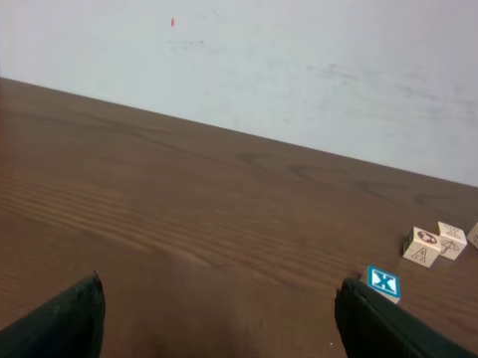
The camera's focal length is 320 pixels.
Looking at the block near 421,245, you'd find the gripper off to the left in this shot.
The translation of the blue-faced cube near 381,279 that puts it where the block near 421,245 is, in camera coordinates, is 0.078 m right, 0.020 m up and 0.064 m forward.
